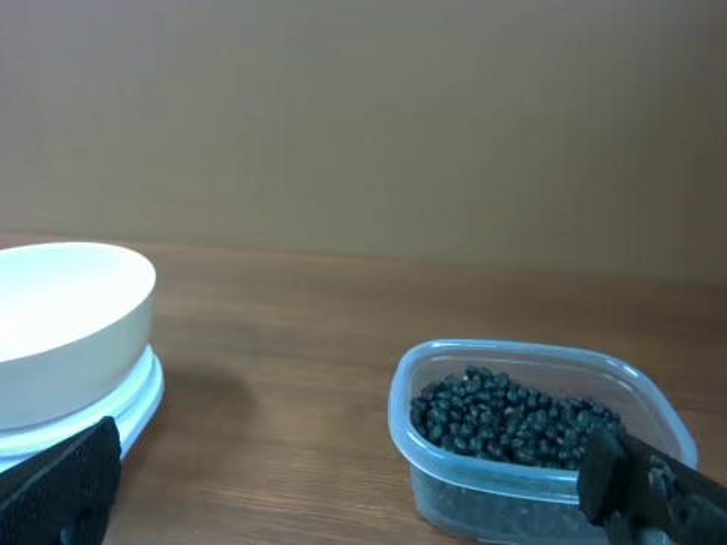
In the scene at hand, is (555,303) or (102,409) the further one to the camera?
(555,303)

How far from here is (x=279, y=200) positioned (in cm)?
62.3

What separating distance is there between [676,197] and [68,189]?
76.1cm

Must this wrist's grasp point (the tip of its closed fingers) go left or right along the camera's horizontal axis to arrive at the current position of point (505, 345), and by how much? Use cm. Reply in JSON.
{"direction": "right", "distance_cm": 9.6}

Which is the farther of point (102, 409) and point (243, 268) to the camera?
point (243, 268)

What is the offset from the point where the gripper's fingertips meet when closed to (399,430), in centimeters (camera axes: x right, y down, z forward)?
(2.0, 5.0, 16.7)

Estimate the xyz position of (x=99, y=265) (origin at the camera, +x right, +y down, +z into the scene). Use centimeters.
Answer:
(-20.9, -0.5, 38.5)

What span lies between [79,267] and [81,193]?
320mm

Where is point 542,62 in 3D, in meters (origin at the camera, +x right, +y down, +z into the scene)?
(0.192, -0.225, 0.525)

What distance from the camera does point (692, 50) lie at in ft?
1.65

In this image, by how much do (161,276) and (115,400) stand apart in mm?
272

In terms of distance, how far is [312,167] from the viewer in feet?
1.97

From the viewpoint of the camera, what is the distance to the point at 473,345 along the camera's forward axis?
1.083 ft

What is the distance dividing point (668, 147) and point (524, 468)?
18.40 inches

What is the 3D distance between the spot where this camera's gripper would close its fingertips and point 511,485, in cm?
17.0

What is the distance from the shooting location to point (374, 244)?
63.3 centimetres

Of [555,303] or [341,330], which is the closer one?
[341,330]

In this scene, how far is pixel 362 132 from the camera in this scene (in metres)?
0.58

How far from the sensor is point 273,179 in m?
0.61

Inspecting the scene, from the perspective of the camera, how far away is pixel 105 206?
65.2 cm

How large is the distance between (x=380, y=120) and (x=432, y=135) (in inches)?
2.45

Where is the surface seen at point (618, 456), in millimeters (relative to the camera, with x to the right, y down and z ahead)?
(45, 32, 86)

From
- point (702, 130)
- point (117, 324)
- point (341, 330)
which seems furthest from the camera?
point (702, 130)

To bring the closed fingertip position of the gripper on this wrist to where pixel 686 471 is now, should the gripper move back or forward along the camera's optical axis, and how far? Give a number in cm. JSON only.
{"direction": "back", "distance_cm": 2.1}

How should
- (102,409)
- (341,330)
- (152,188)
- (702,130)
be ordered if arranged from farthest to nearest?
(152,188) > (702,130) > (341,330) > (102,409)

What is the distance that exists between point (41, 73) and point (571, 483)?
69.8 centimetres

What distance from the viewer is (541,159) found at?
1.859 feet
